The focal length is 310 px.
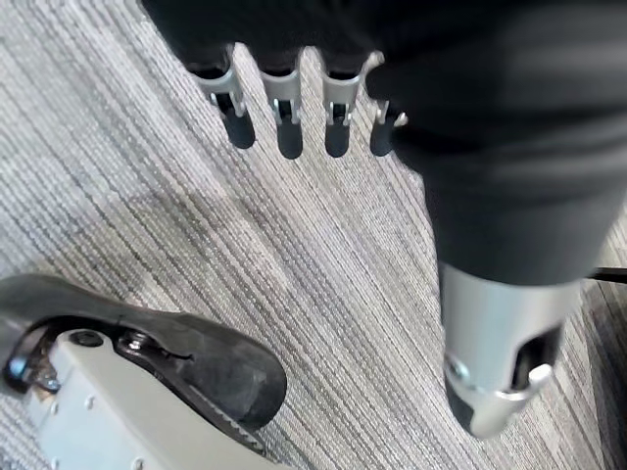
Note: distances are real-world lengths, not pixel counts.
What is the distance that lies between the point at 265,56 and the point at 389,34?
55 mm

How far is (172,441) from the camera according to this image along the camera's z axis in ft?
0.349

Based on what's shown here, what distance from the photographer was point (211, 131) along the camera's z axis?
0.836ft

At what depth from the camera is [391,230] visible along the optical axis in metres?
0.354

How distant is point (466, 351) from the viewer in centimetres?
7.7

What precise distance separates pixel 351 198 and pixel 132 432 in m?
0.272

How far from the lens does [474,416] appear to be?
3.43 inches

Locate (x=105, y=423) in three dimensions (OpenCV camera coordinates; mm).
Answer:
(-76, 61, 110)

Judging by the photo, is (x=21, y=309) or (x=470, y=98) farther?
(x=21, y=309)

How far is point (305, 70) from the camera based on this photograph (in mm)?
318

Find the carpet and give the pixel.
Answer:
(147, 196)

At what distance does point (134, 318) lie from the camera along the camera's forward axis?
16.8 centimetres

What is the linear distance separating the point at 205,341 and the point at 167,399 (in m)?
0.062

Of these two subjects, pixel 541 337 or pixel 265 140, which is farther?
pixel 265 140

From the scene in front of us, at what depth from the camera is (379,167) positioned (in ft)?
1.172

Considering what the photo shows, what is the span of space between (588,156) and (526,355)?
0.046 meters

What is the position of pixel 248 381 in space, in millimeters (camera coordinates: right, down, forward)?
(-48, 86, 206)
